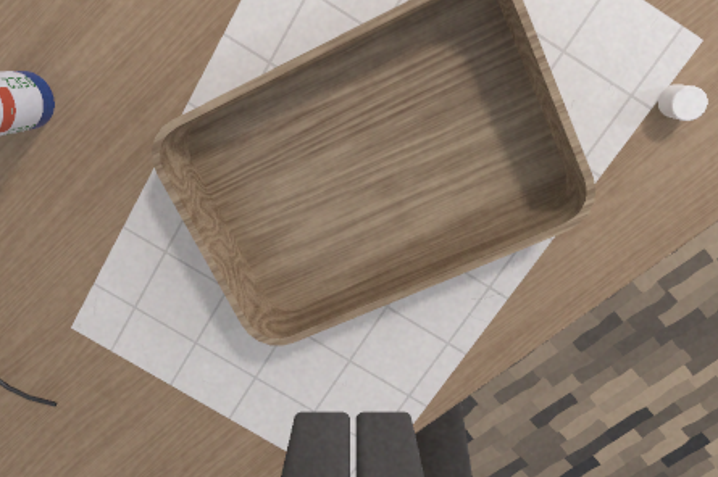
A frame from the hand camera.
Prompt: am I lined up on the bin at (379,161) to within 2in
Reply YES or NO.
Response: NO

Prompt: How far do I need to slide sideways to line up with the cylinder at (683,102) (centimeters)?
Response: right: 22.1cm

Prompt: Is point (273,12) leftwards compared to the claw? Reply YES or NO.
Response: YES

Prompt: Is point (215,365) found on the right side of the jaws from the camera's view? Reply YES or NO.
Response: NO

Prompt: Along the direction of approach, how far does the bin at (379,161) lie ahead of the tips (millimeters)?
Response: 338mm

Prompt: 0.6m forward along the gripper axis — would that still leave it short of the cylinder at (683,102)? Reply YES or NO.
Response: NO

